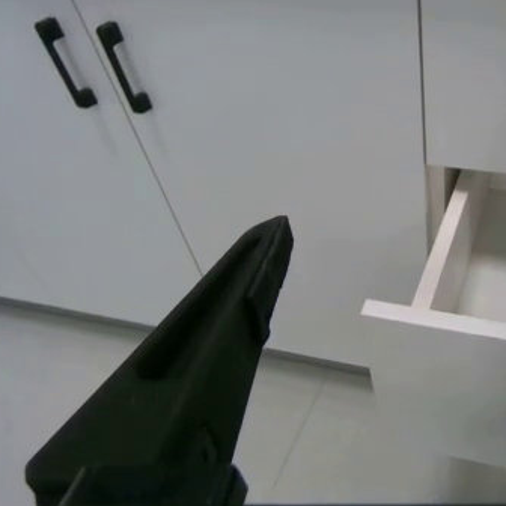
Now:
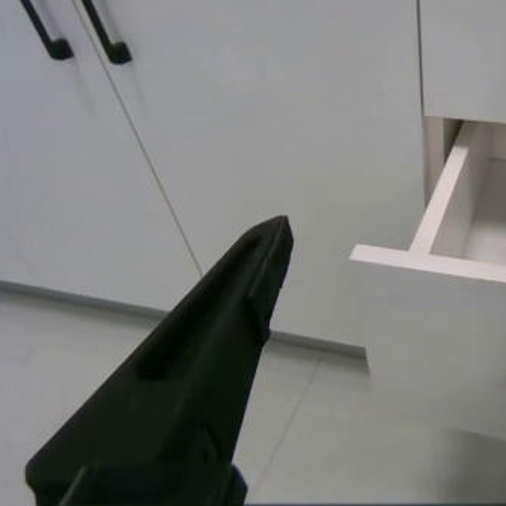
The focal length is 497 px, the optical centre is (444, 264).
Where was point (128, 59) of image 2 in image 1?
[149, 107]
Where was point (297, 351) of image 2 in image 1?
[301, 368]
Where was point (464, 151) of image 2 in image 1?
[464, 195]
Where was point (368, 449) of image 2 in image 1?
[370, 465]
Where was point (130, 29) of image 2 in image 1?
[152, 82]
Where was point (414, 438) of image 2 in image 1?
[415, 455]
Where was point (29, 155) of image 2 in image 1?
[50, 189]
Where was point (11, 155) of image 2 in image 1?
[33, 188]
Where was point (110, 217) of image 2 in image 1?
[126, 246]
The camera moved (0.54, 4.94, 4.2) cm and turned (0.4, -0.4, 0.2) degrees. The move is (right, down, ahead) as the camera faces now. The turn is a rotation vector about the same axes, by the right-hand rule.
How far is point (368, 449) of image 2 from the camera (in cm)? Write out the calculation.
In image 1: (370, 465)
Lens distortion: small
With the camera's turn undone = (370, 465) rotated by (-0.4, 0.4, -0.2) degrees = (374, 469)
Disparity in y = 469 − 449 = 20 px
Pixels from centre = 469 − 264 = 205 px
Depth = (focal length × move down − pixels from centre × move ahead) ÷ disparity = (497 × 4.94 − 205 × 4.2) ÷ 20 = (2455.18 − 861) ÷ 20 = 1594.18 ÷ 20 = 79.7 cm
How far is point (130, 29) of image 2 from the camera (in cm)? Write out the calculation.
In image 1: (152, 82)
Lens distortion: small
With the camera's turn undone = (152, 82) rotated by (-0.4, 0.4, -0.2) degrees = (157, 88)
Disparity in y = 88 − 29 = 59 px
Pixels from centre = 88 − 264 = -176 px
Depth = (focal length × move down − pixels from centre × move ahead) ÷ disparity = (497 × 4.94 − (-176) × 4.2) ÷ 59 = (2455.18 − (-739.2)) ÷ 59 = 3194.38 ÷ 59 = 54.1 cm
